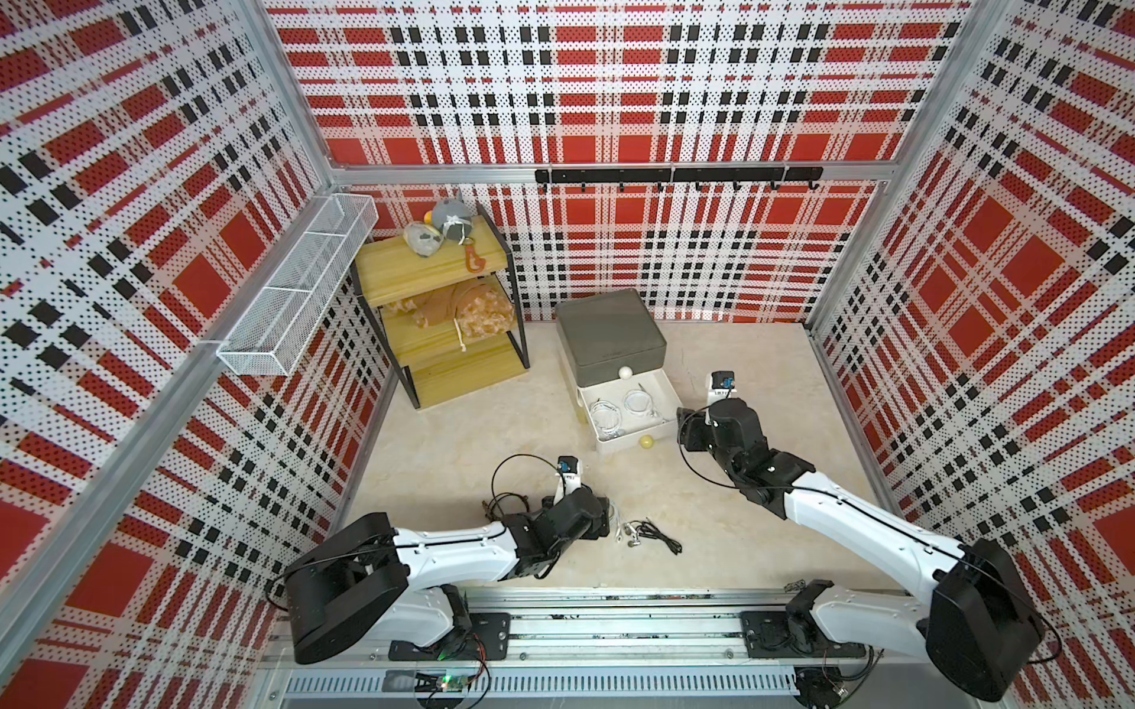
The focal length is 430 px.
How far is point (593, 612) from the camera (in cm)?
78.6
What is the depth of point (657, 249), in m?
1.105
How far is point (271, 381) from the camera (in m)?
0.764
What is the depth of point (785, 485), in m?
0.572
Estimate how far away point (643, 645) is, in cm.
74.4
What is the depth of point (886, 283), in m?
0.986
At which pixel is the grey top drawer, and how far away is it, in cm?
(607, 335), 92.3 cm
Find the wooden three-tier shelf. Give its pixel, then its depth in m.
(450, 314), 0.923 m
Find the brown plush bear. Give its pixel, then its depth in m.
(480, 308), 0.901 m
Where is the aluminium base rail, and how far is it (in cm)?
(589, 643), 74.6 cm
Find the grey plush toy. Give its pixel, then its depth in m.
(453, 217), 0.876 m
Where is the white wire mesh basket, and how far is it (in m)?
(270, 340), 0.694 m
